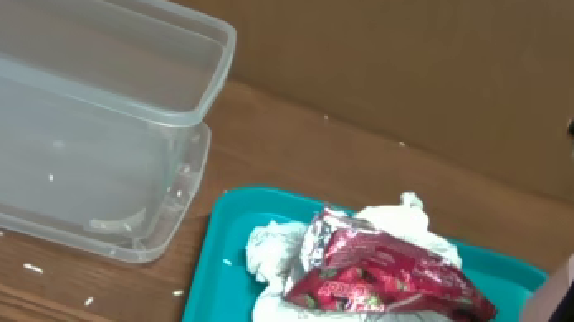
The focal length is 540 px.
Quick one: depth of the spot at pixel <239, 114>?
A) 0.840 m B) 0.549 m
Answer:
B) 0.549 m
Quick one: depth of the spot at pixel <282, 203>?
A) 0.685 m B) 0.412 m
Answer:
B) 0.412 m
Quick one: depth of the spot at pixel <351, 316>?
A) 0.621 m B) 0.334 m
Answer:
B) 0.334 m
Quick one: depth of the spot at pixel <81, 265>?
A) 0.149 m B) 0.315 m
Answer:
B) 0.315 m
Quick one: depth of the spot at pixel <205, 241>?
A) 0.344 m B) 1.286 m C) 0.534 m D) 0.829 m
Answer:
A) 0.344 m
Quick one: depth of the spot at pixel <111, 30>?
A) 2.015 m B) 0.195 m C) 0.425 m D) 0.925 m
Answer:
C) 0.425 m
